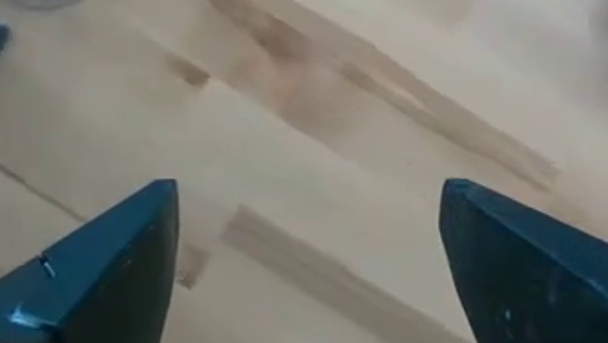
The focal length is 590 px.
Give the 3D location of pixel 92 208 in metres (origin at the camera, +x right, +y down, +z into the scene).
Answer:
(-0.092, 0.016, 0.255)

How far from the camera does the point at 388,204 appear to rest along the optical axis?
0.289 meters

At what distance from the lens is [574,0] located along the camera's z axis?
0.334 m

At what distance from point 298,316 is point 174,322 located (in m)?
0.055

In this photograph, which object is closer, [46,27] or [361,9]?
[46,27]

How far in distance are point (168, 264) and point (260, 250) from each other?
0.175m

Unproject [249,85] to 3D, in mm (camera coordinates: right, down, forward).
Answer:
(-26, -41, 280)

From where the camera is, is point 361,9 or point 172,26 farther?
point 361,9

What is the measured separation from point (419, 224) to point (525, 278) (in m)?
0.209

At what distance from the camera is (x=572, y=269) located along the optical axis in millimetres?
75

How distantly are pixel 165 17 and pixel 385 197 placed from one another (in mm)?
137

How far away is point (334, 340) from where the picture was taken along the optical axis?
27.3 cm

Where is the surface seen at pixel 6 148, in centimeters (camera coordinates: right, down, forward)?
(-13.0, -1.0, 24.9)

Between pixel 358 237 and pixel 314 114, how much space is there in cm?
6.2

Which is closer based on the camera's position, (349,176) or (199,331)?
(199,331)

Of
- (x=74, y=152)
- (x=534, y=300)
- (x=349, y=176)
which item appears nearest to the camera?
(x=534, y=300)

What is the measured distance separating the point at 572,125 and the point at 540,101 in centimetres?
2.2

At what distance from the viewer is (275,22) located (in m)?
0.289

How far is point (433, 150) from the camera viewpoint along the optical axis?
0.981ft

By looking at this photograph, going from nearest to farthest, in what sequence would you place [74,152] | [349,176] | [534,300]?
[534,300], [74,152], [349,176]

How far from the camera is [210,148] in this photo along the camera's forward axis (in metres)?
0.271

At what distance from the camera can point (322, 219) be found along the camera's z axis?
0.280 m

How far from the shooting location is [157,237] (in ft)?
0.288
